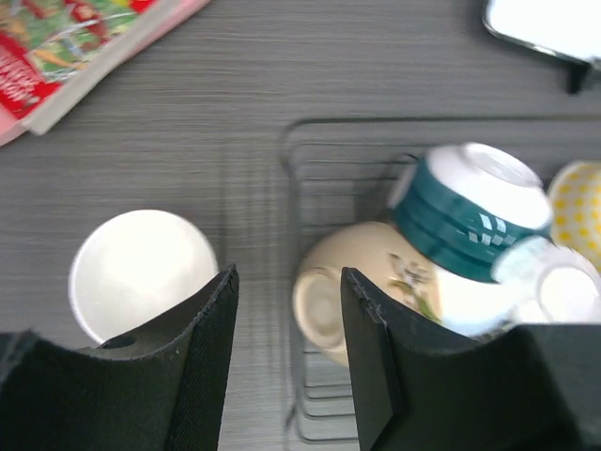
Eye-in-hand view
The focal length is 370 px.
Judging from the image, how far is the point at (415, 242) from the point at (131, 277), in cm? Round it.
approx 25 cm

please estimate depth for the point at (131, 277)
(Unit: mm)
Roughly 332 mm.

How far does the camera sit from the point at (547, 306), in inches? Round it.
It's roughly 12 in from the lens.

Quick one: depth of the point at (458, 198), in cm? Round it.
Around 24 cm.

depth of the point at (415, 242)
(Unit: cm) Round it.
Approximately 26 cm.

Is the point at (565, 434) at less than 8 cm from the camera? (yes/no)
Yes

